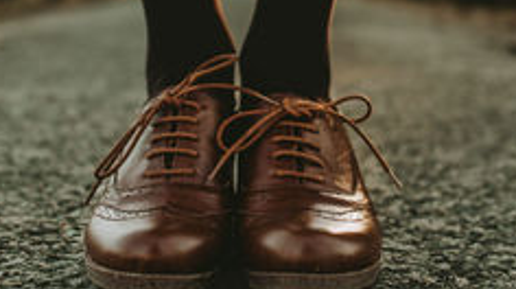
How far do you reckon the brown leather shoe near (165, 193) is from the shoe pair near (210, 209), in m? About 0.035 metres.
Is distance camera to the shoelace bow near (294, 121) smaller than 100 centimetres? Yes
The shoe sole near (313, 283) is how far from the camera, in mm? About 448 millimetres.
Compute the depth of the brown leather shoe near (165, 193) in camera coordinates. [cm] The depth is 48.1 centimetres.
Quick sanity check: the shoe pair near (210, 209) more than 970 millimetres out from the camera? No
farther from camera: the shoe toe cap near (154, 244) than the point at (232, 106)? No
